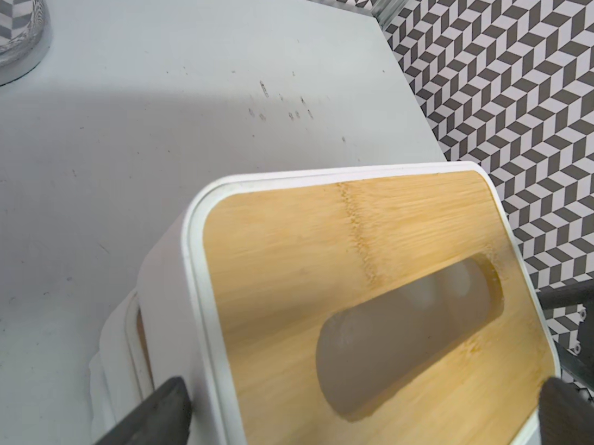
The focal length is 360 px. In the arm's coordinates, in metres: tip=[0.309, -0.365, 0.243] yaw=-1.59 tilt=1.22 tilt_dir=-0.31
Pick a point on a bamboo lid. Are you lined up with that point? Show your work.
Bamboo lid: pixel (303, 239)
Going straight down, the gripper lands at: (302, 389)
Gap right in the picture ≈ -0.005 m
Gap up in the picture ≈ 0.042 m
Picture right, in the arm's axes = (cos(yaw), sin(yaw)) = (cos(-1.59), sin(-1.59)) = (-0.019, -1.000)
Picture up, in the arm's axes = (-sin(yaw), cos(yaw)) = (1.000, -0.019)
Move = gap right × picture right + gap up × picture up = -0.005 × (-0.019, -1.000) + 0.042 × (1.000, -0.019) = (0.042, 0.004) m
Goal = tip + move = (0.309, -0.365) + (0.042, 0.004) = (0.351, -0.361) m
Distance to move = √(0.042² + 0.004²) = 0.042 m
Lined up (within 0.02 m)? 0.042 ≥ 0.02, so no
